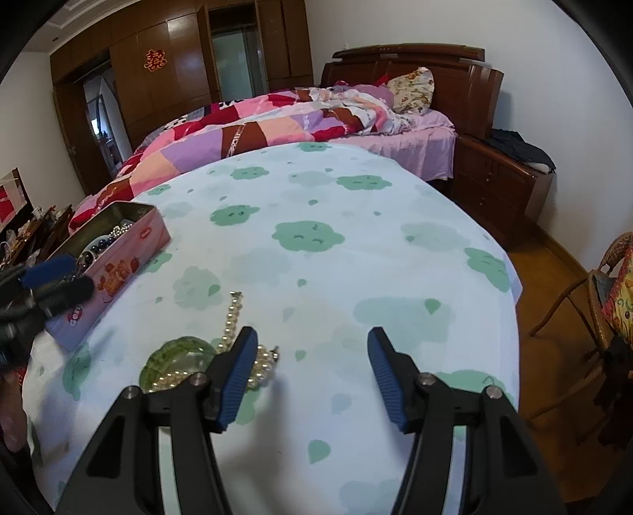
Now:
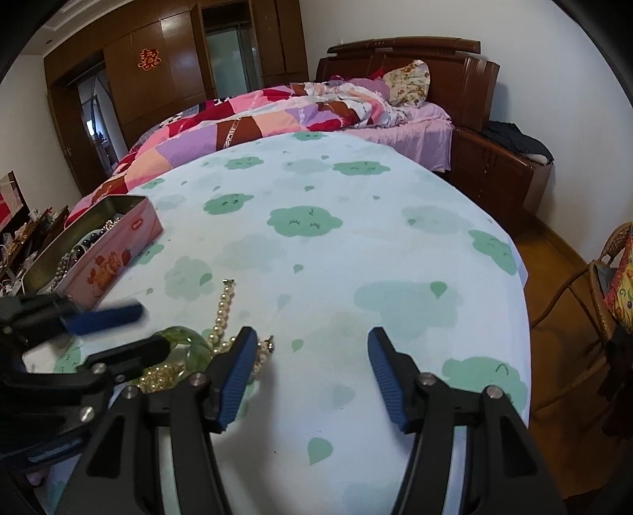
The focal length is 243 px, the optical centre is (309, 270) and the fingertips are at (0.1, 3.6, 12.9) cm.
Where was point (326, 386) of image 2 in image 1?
[327, 393]
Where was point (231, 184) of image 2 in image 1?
[237, 194]
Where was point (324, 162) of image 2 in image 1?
[328, 175]
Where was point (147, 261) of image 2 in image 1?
[155, 269]
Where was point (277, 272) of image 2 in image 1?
[282, 285]
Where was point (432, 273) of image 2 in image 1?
[427, 290]
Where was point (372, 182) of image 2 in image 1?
[374, 197]
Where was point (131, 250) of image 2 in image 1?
[140, 258]
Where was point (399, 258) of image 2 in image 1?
[397, 274]
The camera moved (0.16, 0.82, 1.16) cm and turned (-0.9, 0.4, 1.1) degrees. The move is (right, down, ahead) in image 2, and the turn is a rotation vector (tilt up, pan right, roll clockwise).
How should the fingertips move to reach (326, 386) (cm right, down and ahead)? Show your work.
In image 1: (327, 393)
Lens distortion: small
With the camera's turn undone = (327, 393) rotated by (0.9, -0.4, -1.1) degrees = (327, 388)
Disparity in y = 388 - 386 = 2 px, too small to triangulate
Depth ≈ 11.3 cm
Right of the camera ≈ 0.9 cm
Down from the camera ≈ 5.9 cm
From the fingertips = (right, down, depth) - fingertips = (0.9, 5.9, 11.3) - (0.1, 3.6, 12.9) = (0.8, 2.3, -1.6) cm
Is that point where the fingertips would close? maybe
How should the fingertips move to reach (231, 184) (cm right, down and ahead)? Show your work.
In image 1: (237, 194)
Lens distortion: small
With the camera's turn undone = (237, 194) rotated by (0.9, -0.4, -1.1) degrees = (233, 191)
Disparity in y = 191 - 184 = 7 px, too small to triangulate
Depth ≈ 29.9 cm
Right of the camera ≈ -10.4 cm
Down from the camera ≈ -11.5 cm
From the fingertips = (right, down, depth) - fingertips = (-10.4, -11.5, 29.9) - (0.1, 3.6, 12.9) = (-10.5, -15.1, 17.0) cm
Is that point where the fingertips would close? no
